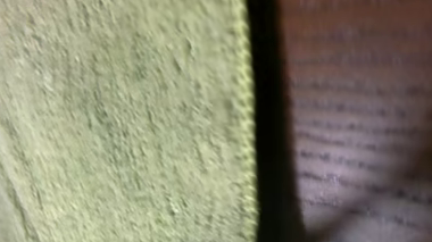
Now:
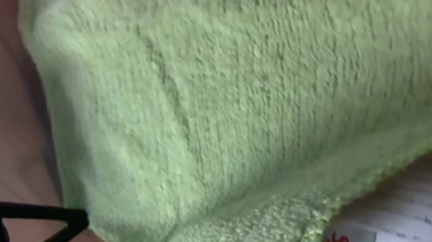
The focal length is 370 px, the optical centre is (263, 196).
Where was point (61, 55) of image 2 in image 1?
out of view
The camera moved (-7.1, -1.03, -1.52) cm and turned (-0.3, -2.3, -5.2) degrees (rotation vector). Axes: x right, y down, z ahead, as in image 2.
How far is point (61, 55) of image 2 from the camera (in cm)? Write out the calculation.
In image 1: out of view, so can't triangulate
Estimated depth: about 24.3 cm
